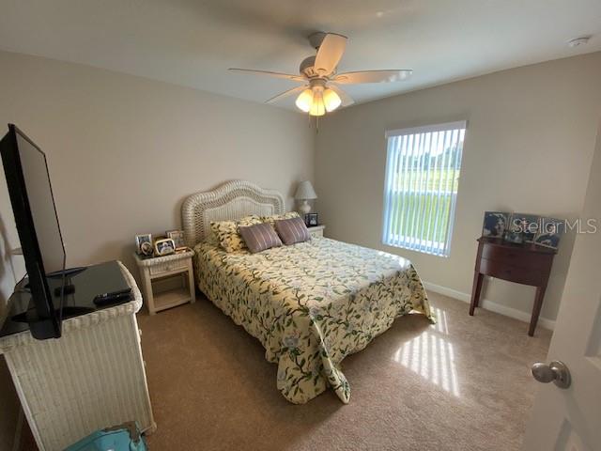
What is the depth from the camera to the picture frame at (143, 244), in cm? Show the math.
Edge pixels: (144, 233), (144, 255)
Actual size across the line of sight ~ 21.6 cm
Size in the image = 255 - 233 = 22 px
Focal length ~ 250 px
Depth = focal length * actual size / size in the image = 250 * 21.6 / 22 = 245.5 cm
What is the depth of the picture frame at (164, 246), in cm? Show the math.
Edge pixels: (153, 247), (175, 247)
Actual size across the line of sight ~ 22.5 cm
Size in the image = 175 - 153 = 22 px
Depth = focal length * actual size / size in the image = 250 * 22.5 / 22 = 255.7 cm
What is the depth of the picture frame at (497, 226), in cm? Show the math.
Edge pixels: (482, 224), (508, 224)
Actual size across the line of sight ~ 25.0 cm
Size in the image = 508 - 482 = 26 px
Depth = focal length * actual size / size in the image = 250 * 25.0 / 26 = 240.4 cm
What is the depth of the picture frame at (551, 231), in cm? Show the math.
Edge pixels: (554, 218), (546, 246)
Actual size across the line of sight ~ 25.8 cm
Size in the image = sqrt((554 - 546)**2 + (246 - 218)**2) = 29 px
Depth = focal length * actual size / size in the image = 250 * 25.8 / 29 = 222.4 cm
